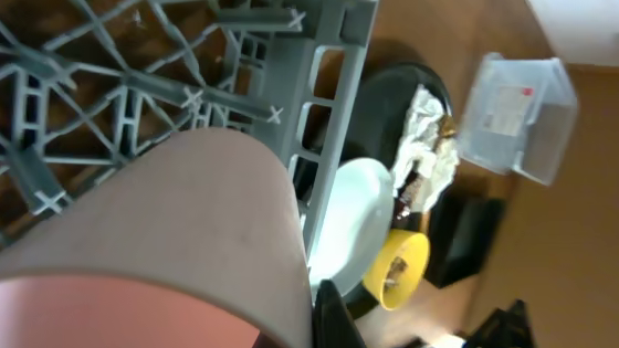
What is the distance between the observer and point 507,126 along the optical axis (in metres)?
0.577

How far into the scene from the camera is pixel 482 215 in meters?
0.840

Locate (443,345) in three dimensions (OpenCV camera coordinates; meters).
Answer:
(0.361, 0.460, 0.955)

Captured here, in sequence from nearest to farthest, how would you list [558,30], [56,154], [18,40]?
[18,40] → [56,154] → [558,30]

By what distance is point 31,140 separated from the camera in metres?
0.199

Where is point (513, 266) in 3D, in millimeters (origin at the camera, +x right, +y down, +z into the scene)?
(571, 260, 993)

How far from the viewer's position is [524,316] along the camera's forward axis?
55.4 centimetres

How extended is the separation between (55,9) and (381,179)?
0.367 meters

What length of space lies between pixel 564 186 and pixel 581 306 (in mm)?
302

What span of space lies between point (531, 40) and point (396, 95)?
50.4 cm

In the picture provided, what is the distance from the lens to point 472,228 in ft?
2.682

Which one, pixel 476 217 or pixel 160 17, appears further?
pixel 476 217

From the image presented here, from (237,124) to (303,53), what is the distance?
7.6cm

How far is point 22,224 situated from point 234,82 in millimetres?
163

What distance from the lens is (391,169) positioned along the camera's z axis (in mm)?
462

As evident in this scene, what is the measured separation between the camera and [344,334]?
6.7 centimetres

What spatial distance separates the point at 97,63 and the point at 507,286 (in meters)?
1.110

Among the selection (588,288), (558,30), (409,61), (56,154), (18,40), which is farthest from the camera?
(588,288)

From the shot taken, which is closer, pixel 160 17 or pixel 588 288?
pixel 160 17

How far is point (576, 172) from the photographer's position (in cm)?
92.0

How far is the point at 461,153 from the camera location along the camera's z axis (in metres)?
0.648

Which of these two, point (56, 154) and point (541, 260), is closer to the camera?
point (56, 154)

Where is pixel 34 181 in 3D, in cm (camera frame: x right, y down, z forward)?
(-11.9, 0.3, 15.5)
